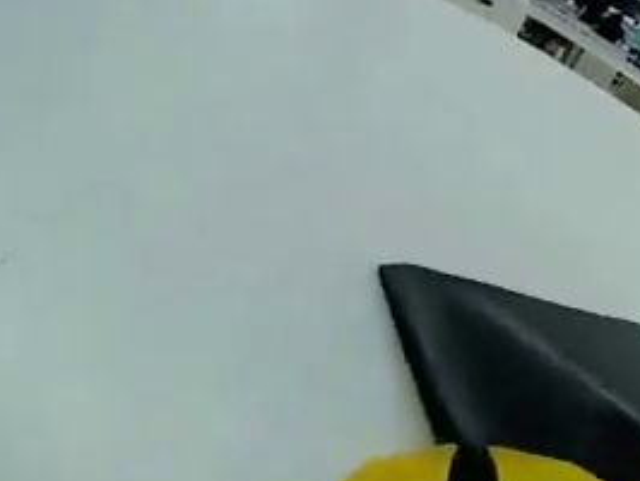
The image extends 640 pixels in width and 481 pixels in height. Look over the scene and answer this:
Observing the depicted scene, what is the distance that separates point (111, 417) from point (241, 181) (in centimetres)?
11.8

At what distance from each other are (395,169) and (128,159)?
138 millimetres

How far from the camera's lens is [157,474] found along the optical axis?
0.11m

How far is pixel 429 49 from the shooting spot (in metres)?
0.51

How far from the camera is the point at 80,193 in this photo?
0.561ft

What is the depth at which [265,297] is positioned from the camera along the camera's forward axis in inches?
6.51

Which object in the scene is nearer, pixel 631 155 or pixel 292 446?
pixel 292 446

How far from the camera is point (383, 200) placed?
0.780 feet

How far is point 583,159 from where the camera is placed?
41.6 cm

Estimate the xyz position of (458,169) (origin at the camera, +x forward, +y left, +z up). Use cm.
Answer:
(29.5, -8.2, 4.3)

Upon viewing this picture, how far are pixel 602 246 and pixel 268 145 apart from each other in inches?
8.42

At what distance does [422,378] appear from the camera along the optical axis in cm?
15.5

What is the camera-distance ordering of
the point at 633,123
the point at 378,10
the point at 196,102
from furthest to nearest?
the point at 633,123 → the point at 378,10 → the point at 196,102

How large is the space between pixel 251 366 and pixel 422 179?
16.3 centimetres

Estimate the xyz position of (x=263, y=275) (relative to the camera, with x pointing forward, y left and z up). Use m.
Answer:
(0.173, 0.020, -0.012)

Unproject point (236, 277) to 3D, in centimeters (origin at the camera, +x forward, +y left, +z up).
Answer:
(16.8, 2.8, -1.2)

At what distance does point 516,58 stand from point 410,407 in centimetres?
67.4

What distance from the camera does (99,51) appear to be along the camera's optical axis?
25.8cm

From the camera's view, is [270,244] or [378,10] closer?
[270,244]

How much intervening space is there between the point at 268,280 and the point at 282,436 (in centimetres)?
5.8

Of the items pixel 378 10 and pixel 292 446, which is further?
pixel 378 10

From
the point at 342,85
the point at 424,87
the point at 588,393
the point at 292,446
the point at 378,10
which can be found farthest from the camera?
the point at 378,10

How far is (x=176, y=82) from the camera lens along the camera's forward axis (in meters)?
0.26
